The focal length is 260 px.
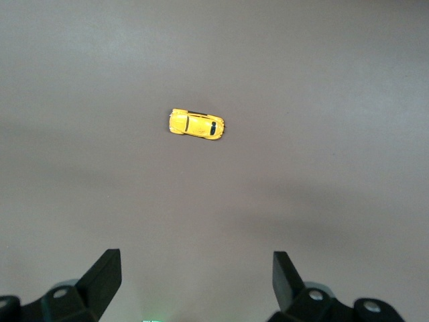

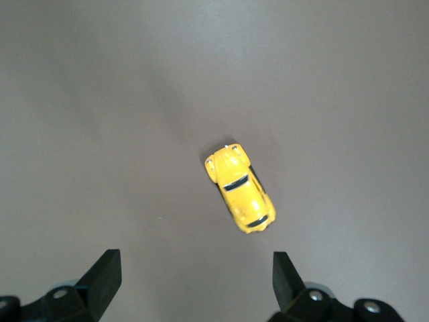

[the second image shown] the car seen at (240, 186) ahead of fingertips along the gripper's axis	11.2cm
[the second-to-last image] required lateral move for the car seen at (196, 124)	Left
